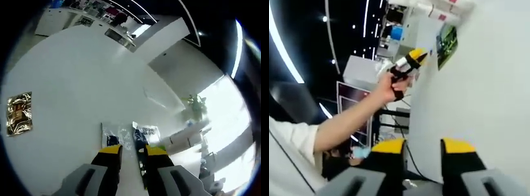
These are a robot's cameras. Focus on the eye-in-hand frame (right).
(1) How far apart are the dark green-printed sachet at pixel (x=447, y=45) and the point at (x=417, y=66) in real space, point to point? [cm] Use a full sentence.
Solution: Going straight from the dark green-printed sachet at pixel (x=447, y=45) to the point at (x=417, y=66) covers 13.7 centimetres.
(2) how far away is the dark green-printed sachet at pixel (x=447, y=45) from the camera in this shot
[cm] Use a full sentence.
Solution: The dark green-printed sachet at pixel (x=447, y=45) sits 32.3 centimetres from the camera.
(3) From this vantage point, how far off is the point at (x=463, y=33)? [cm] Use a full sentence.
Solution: The point at (x=463, y=33) appears at a camera distance of 24.7 centimetres.
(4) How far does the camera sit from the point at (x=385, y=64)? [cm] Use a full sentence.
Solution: The range from the camera to the point at (x=385, y=64) is 46.2 centimetres.
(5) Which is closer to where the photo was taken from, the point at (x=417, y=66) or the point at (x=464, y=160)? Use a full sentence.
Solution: Weighing the point at (x=417, y=66) against the point at (x=464, y=160) for camera distance, the nearer is the point at (x=464, y=160).
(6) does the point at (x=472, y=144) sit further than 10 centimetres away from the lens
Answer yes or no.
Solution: yes
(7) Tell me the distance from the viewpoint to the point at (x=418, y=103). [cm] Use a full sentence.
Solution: From the viewpoint of this photo, the point at (x=418, y=103) is 52.5 centimetres away.
